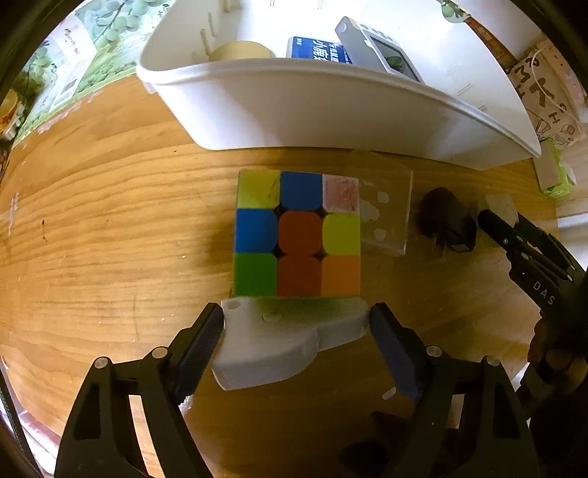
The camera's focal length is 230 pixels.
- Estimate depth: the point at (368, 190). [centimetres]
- about 15.5 centimetres
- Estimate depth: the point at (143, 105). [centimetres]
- about 13.6 centimetres
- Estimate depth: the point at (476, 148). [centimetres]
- about 12.3 centimetres
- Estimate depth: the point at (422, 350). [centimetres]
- about 6.8 centimetres
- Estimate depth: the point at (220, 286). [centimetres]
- about 13.8 centimetres
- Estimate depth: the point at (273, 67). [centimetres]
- about 6.4 centimetres
